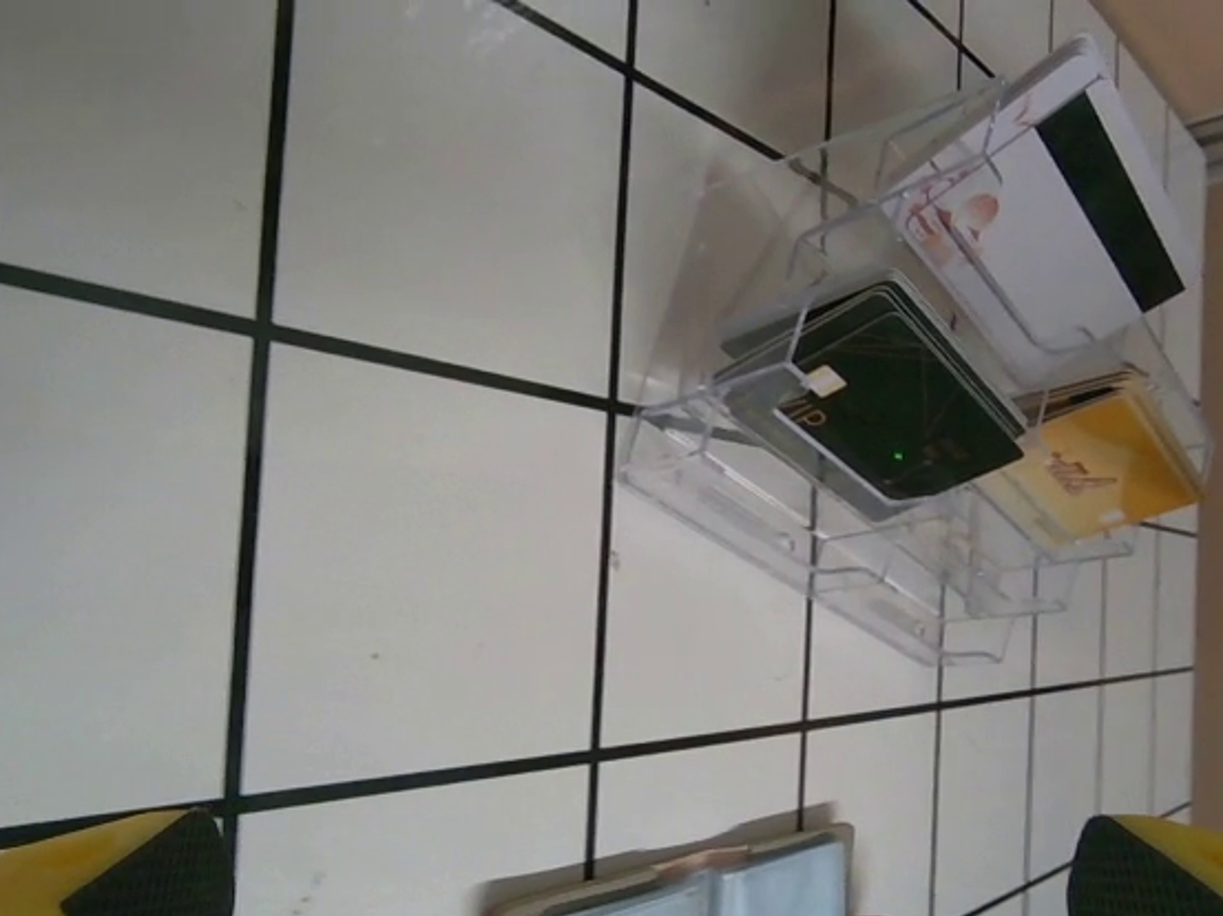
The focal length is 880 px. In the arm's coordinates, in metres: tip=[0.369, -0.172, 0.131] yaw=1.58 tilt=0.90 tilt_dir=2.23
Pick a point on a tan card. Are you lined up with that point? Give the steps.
Tan card: at (1095, 463)
Going straight down, the gripper lands at: (231, 716)
Offset right in the image ≈ 0.252 m
Offset up in the image ≈ 0.066 m
Image right, in the arm's axes = (cos(yaw), sin(yaw)) = (cos(1.58), sin(1.58)) = (-0.009, 1.000)
Image up, in the arm's axes = (-sin(yaw), cos(yaw)) = (-1.000, -0.009)
Move = offset right × image right + offset up × image up = 0.252 × (-0.009, 1.000) + 0.066 × (-1.000, -0.009) = (-0.068, 0.251) m
Goal = tip + move = (0.369, -0.172) + (-0.068, 0.251) = (0.301, 0.079) m
Distance to move = √((-0.068)² + 0.251²) = 0.260 m
Lined up (within 0.02 m)? 0.260 ≥ 0.02, so no
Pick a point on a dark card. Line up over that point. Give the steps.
Dark card: at (896, 399)
Going straight down, the gripper lands at: (231, 716)
Offset right in the image ≈ 0.157 m
Offset up in the image ≈ 0.078 m
Image right, in the arm's axes = (cos(yaw), sin(yaw)) = (cos(1.58), sin(1.58)) = (-0.009, 1.000)
Image up, in the arm's axes = (-sin(yaw), cos(yaw)) = (-1.000, -0.009)
Move = offset right × image right + offset up × image up = 0.157 × (-0.009, 1.000) + 0.078 × (-1.000, -0.009) = (-0.079, 0.156) m
Goal = tip + move = (0.369, -0.172) + (-0.079, 0.156) = (0.290, -0.016) m
Distance to move = √((-0.079)² + 0.156²) = 0.175 m
Already lined up (within 0.02 m)? 0.175 ≥ 0.02, so no
